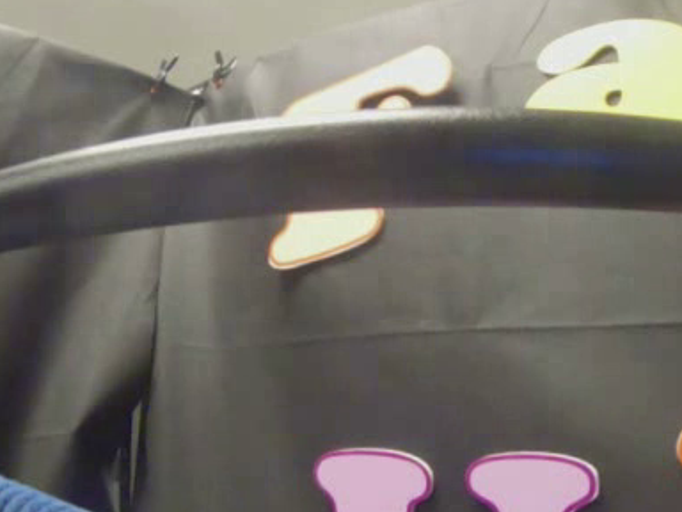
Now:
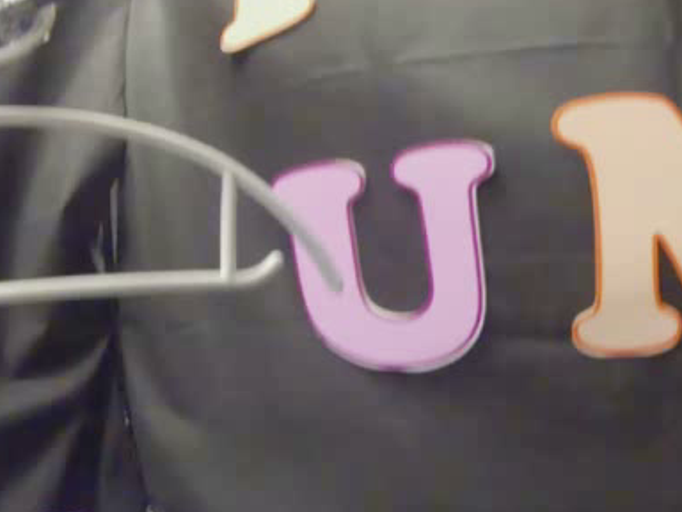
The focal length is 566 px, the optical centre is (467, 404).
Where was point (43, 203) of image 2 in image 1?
[54, 418]
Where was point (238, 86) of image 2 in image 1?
[288, 317]
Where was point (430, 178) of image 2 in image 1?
[515, 496]
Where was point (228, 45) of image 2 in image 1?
[278, 259]
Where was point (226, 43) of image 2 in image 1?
[276, 256]
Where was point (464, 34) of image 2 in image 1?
[568, 297]
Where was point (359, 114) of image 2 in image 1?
[431, 391]
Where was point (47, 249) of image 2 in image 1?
[56, 468]
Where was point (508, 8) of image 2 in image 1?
[623, 263]
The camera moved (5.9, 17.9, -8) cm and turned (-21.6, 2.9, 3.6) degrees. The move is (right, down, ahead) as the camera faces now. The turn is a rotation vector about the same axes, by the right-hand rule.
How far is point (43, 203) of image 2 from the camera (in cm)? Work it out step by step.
In image 1: (54, 418)
Lens distortion: too large to triangulate
Depth by eye ≈ 59.4 cm
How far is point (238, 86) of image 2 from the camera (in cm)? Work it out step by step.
In image 1: (288, 317)
Lens distortion: too large to triangulate
Depth by eye ≈ 61.6 cm
